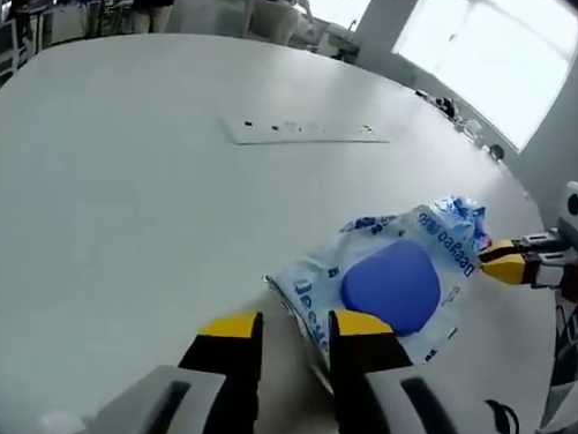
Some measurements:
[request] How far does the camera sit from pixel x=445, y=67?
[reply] about 171.4 centimetres
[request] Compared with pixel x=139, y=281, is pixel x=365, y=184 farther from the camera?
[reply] yes
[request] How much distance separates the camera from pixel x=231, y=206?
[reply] about 18.6 centimetres
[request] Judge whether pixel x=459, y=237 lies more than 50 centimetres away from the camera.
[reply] no
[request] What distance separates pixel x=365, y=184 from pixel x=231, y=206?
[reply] about 16.2 centimetres
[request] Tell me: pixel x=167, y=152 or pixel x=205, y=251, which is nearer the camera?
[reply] pixel x=205, y=251
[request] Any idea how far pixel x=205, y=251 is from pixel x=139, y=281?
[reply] about 5.0 centimetres
